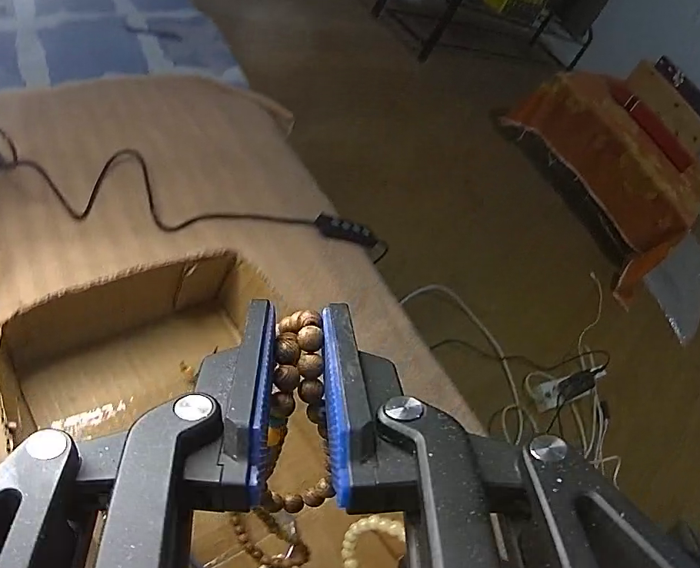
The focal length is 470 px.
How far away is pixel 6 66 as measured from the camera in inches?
14.39

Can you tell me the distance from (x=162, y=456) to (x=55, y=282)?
0.932 ft

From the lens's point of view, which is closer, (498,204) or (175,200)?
(175,200)

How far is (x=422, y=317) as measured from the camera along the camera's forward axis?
2.912 ft

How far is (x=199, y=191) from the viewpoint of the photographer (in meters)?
0.392

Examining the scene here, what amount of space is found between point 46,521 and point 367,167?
1.079 m

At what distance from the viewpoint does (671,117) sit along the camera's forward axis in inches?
53.01

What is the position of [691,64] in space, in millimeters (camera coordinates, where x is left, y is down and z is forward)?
(-2136, -1171, 2097)

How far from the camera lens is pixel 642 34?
7.273 feet

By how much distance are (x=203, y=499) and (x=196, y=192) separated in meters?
0.358

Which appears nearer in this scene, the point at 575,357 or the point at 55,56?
the point at 55,56

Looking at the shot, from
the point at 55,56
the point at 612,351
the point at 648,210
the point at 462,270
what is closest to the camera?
the point at 55,56

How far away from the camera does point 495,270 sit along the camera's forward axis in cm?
107.5

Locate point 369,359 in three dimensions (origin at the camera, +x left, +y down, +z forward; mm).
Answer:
(-5, 17, 105)

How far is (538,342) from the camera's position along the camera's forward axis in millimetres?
1002

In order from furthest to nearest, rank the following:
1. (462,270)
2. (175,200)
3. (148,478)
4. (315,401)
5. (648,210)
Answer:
(648,210), (462,270), (175,200), (315,401), (148,478)

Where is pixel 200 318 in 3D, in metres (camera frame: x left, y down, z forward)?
(0.103, 0.026, 0.321)

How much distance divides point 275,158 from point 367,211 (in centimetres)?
54.0

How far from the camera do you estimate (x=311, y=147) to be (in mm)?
1035

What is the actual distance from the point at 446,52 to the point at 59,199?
1.811m

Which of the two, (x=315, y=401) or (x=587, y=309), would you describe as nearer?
(x=315, y=401)

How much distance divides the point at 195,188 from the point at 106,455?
1.161 ft

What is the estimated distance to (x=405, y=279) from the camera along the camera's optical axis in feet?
3.050
